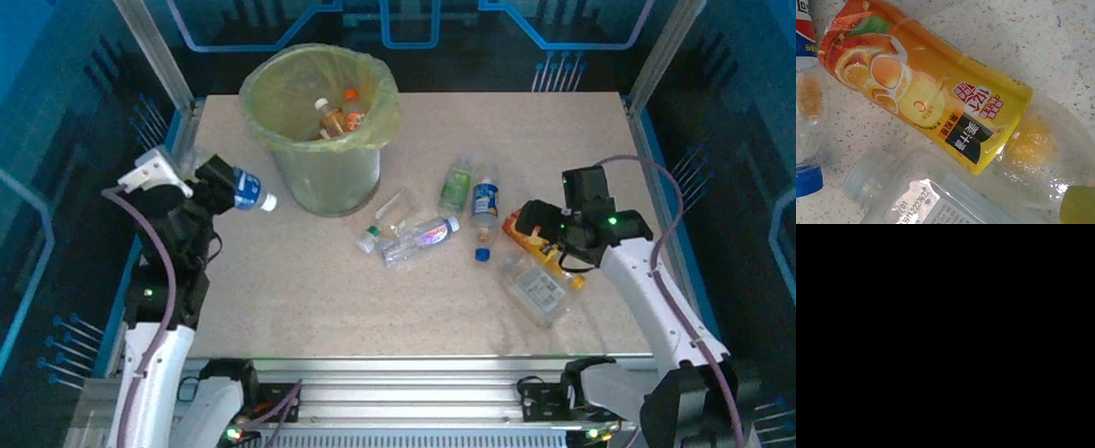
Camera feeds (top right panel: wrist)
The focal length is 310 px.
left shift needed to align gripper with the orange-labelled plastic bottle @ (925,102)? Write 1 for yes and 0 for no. 0
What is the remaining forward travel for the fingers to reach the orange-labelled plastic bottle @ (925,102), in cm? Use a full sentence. Only counting the approach direction, the orange-labelled plastic bottle @ (925,102) is forward of the fingertip plane by 8.4 cm.
